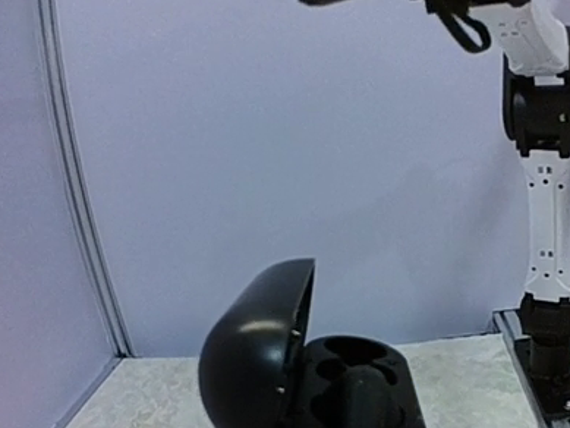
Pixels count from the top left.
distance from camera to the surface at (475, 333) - 0.837 metres
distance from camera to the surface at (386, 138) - 0.782 metres
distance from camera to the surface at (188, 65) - 0.816 metres
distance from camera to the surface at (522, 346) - 0.690 metres
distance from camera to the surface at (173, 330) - 0.953 metres
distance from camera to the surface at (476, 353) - 0.721 metres
